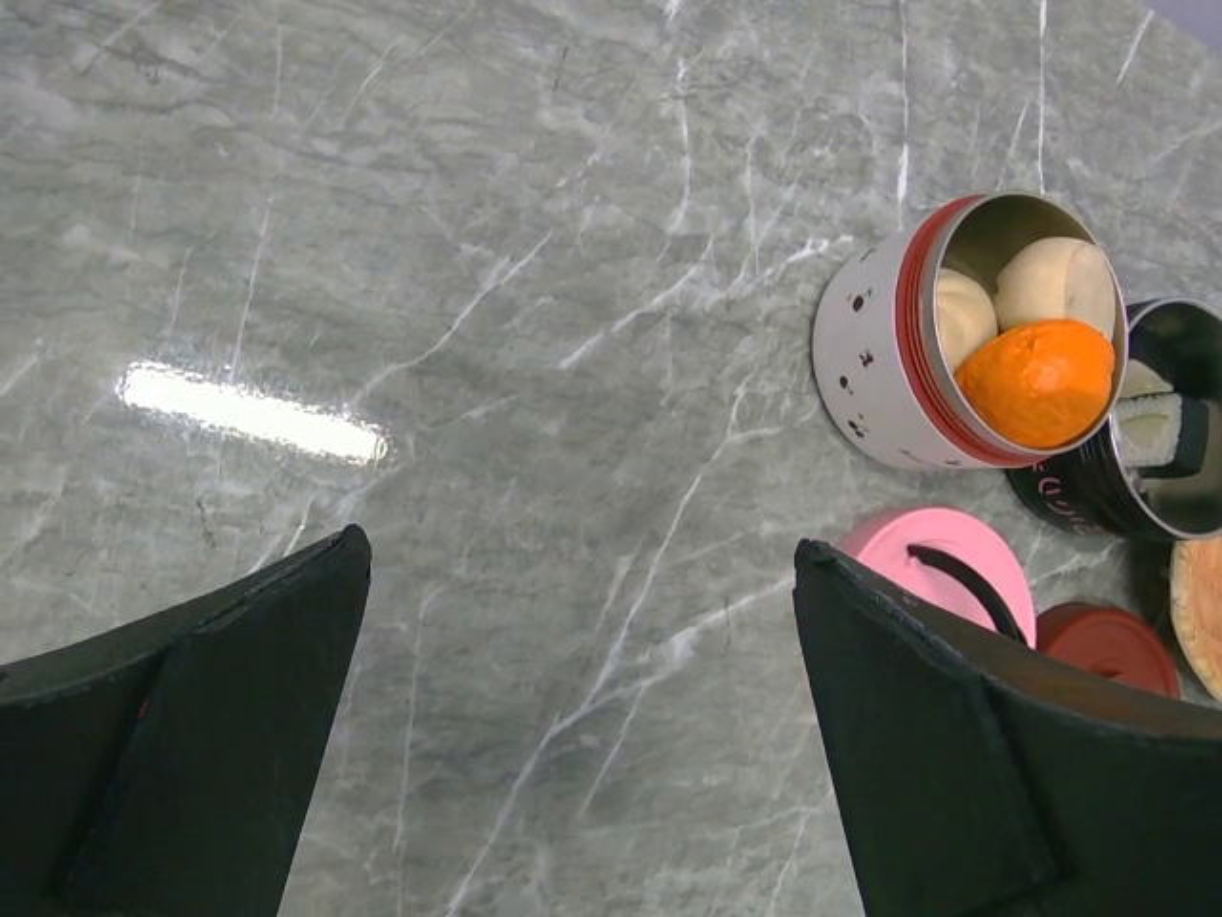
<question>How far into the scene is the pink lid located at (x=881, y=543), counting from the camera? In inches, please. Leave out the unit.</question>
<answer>13.5</answer>
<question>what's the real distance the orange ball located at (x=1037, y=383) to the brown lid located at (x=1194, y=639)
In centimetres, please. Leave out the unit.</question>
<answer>22.0</answer>
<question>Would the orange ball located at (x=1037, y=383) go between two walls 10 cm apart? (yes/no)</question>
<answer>yes</answer>
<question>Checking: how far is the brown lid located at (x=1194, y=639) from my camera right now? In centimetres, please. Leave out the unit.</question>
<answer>39.1</answer>
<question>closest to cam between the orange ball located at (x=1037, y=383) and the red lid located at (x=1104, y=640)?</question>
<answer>orange ball</answer>
